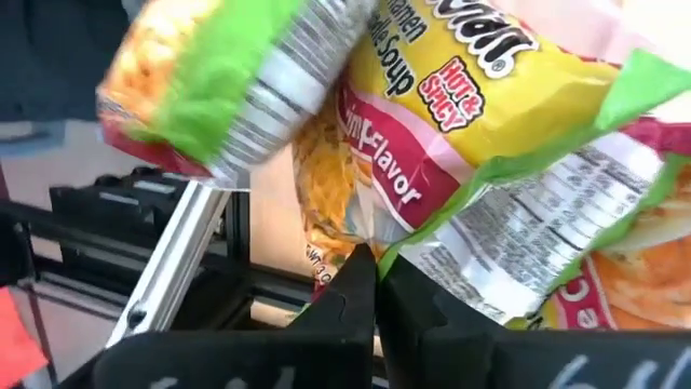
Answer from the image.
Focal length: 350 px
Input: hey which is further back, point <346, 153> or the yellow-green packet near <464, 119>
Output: point <346, 153>
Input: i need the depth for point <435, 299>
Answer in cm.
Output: 6.8 cm
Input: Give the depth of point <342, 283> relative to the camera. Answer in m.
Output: 0.076 m
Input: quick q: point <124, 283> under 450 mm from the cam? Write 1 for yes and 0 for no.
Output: 1
